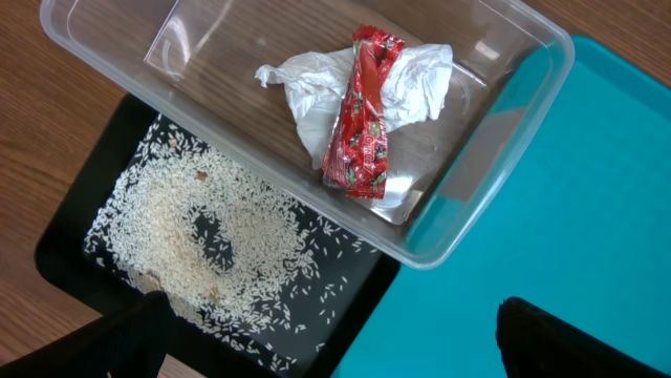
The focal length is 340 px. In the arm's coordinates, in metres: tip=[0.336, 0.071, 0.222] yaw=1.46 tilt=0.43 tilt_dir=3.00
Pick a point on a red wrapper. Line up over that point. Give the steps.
Red wrapper: pixel (354, 159)
Spot straight below the gripper: (332, 220)
Offset right in the picture ≈ 0.016 m
Offset up in the picture ≈ 0.054 m
Picture right, in the arm's axes = (cos(yaw), sin(yaw)) = (cos(1.46), sin(1.46)) = (0.111, 0.994)
Picture up, in the arm's axes = (-sin(yaw), cos(yaw)) = (-0.994, 0.111)
Move = offset right · picture right + offset up · picture up = 0.016 · (0.111, 0.994) + 0.054 · (-0.994, 0.111) = (-0.052, 0.022) m
Goal = tip + move = (0.336, 0.071) + (-0.052, 0.022) = (0.284, 0.093) m
Length of the move = √((-0.052)² + 0.022²) = 0.056 m
Lined up to begin with (within 0.02 m)? 0.056 ≥ 0.02, so no
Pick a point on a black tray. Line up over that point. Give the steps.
Black tray: pixel (68, 271)
Spot straight below the gripper: (332, 220)
Offset right in the picture ≈ -0.237 m
Offset up in the picture ≈ -0.047 m
Picture right, in the arm's axes = (cos(yaw), sin(yaw)) = (cos(1.46), sin(1.46)) = (0.111, 0.994)
Picture up, in the arm's axes = (-sin(yaw), cos(yaw)) = (-0.994, 0.111)
Move = offset right · picture right + offset up · picture up = -0.237 · (0.111, 0.994) + (-0.047) · (-0.994, 0.111) = (0.020, -0.241) m
Goal = tip + move = (0.336, 0.071) + (0.020, -0.241) = (0.356, -0.170) m
Length of the move = √(0.020² + (-0.241)²) = 0.242 m
Lined up to begin with (within 0.02 m)? 0.242 ≥ 0.02, so no
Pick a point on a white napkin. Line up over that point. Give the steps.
White napkin: pixel (312, 75)
Spot straight below the gripper: (332, 220)
Offset right in the picture ≈ -0.017 m
Offset up in the picture ≈ 0.118 m
Picture right, in the arm's axes = (cos(yaw), sin(yaw)) = (cos(1.46), sin(1.46)) = (0.111, 0.994)
Picture up, in the arm's axes = (-sin(yaw), cos(yaw)) = (-0.994, 0.111)
Move = offset right · picture right + offset up · picture up = -0.017 · (0.111, 0.994) + 0.118 · (-0.994, 0.111) = (-0.119, -0.004) m
Goal = tip + move = (0.336, 0.071) + (-0.119, -0.004) = (0.217, 0.067) m
Length of the move = √((-0.119)² + (-0.004)²) = 0.119 m
Lined up to begin with (within 0.02 m)? 0.119 ≥ 0.02, so no
